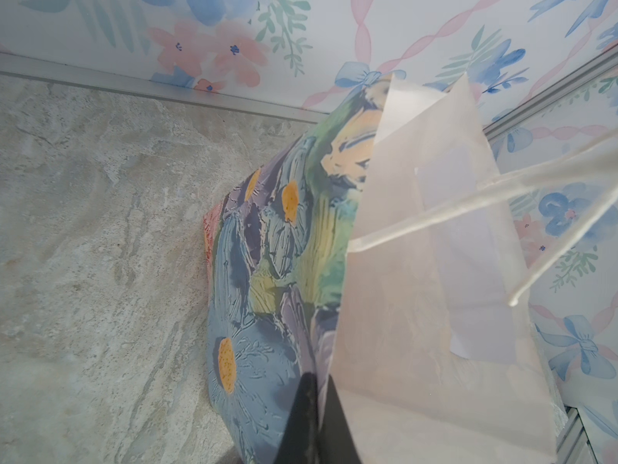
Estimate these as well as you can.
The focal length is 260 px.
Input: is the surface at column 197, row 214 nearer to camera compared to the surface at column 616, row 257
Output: yep
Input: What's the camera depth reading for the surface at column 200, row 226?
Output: 32.9cm
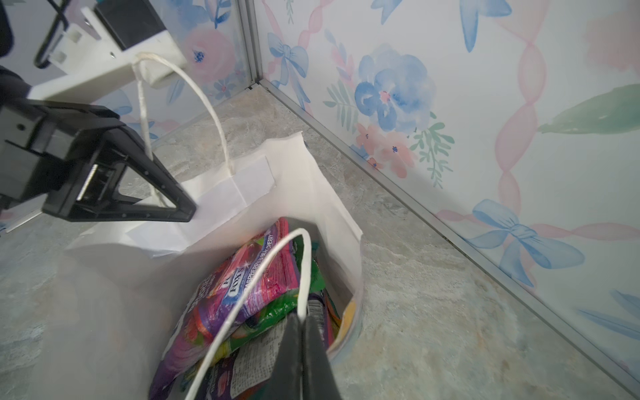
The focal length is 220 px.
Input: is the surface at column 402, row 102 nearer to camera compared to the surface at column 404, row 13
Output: nope
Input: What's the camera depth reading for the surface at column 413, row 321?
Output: 36.7cm
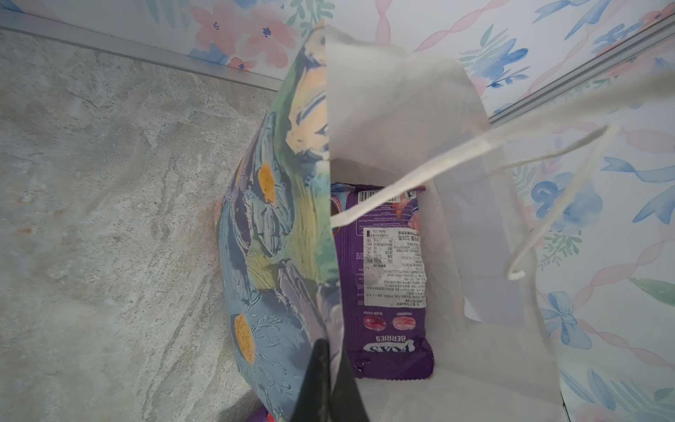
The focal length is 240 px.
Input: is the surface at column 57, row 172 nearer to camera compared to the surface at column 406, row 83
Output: nope
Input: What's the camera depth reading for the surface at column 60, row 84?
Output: 25.5cm
